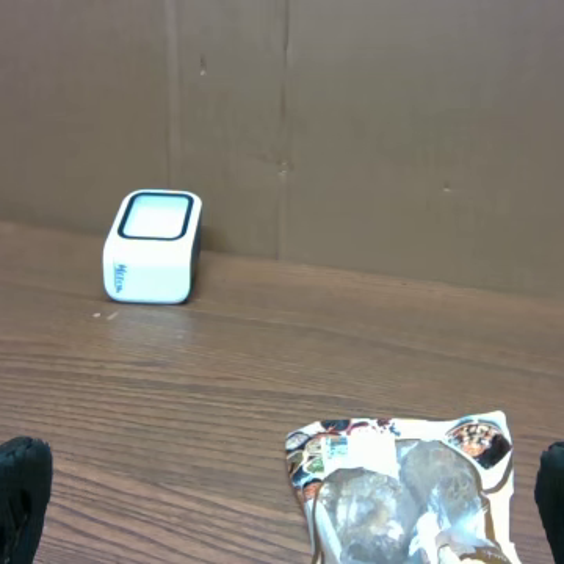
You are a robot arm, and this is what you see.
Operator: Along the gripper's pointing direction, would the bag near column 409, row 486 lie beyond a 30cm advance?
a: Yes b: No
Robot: b
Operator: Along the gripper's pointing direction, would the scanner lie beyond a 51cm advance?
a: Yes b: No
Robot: b
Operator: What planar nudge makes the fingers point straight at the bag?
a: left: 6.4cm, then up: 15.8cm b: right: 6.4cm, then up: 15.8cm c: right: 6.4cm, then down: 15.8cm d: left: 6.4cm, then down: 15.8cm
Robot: c
